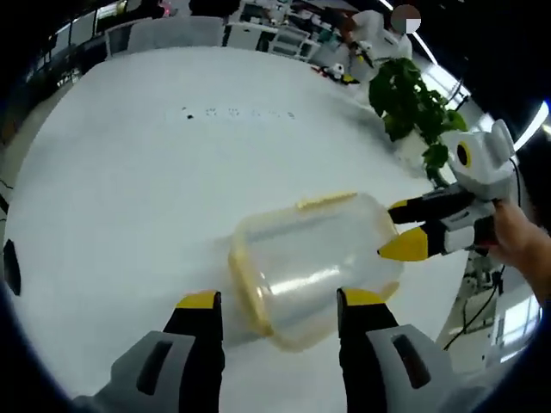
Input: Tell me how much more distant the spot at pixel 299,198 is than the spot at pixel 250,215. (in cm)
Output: ~3.9 centimeters
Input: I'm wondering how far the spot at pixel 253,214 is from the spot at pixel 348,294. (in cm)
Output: ~14.5 centimeters
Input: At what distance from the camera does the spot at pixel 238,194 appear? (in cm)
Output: ~21.9 centimeters
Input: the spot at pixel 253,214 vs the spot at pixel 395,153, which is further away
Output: the spot at pixel 395,153
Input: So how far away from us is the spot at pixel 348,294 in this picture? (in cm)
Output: ~9.5 centimeters
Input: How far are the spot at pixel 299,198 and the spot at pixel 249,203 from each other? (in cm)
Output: ~7.1 centimeters
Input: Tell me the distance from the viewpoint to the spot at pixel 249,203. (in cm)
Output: ~21.9 centimeters
